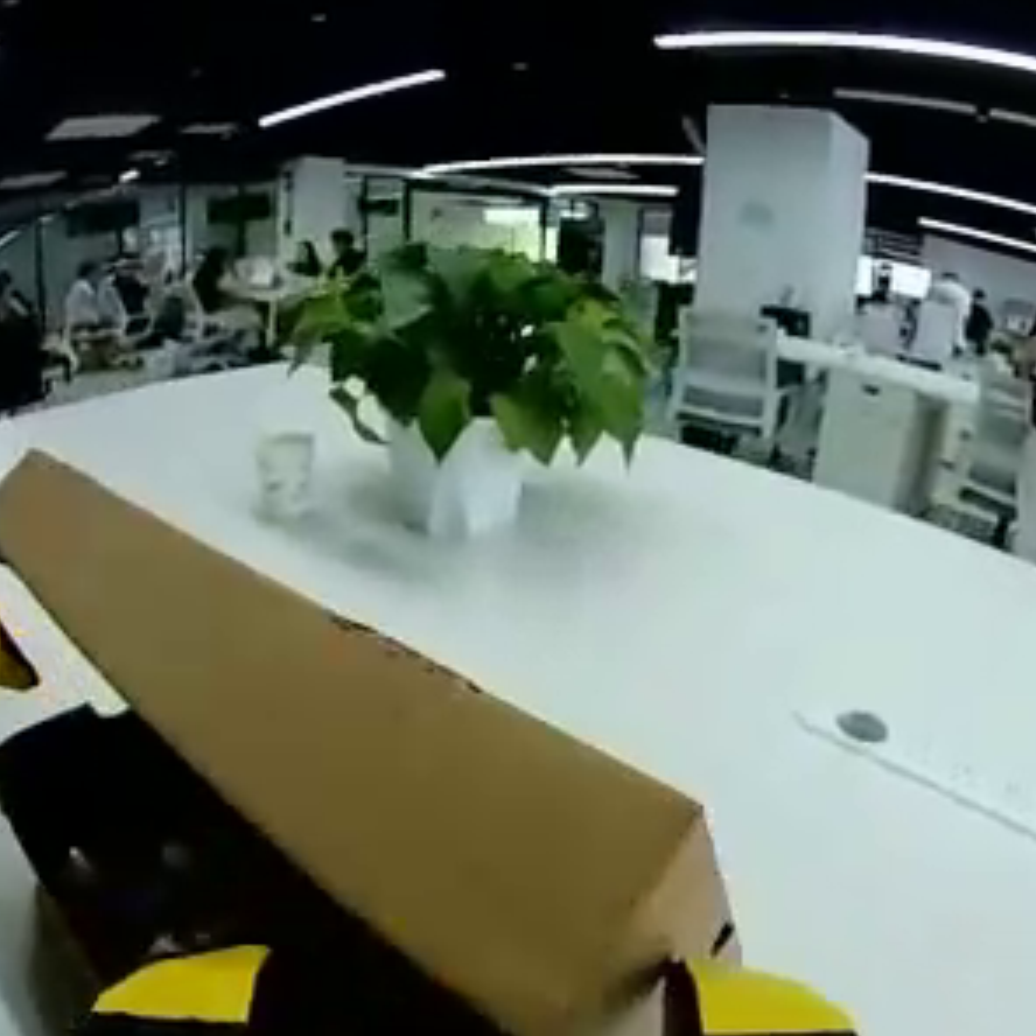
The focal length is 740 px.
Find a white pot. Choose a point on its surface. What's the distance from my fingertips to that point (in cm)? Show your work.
Where the fingertips would meet: at (525, 913), depth: about 12.8 cm
White pot: at (453, 498), depth: about 73.7 cm
Forward = object depth - fingertip depth = 73.7 - 12.8 = 60.9 cm
Right of the fingertips: about -2.2 cm
Down from the fingertips: about -16.8 cm
Distance = sqrt(forward^2 + right^2 + down^2) = sqrt(60.9^2 + (-2.2)^2 + (-16.8)^2) = 63.2 cm
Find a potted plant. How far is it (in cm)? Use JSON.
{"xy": [498, 362], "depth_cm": 63.4}
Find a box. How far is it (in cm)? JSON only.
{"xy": [523, 869], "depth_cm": 10.7}
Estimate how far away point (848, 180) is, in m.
4.399
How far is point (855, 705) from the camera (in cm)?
49.8
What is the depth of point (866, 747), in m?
0.453
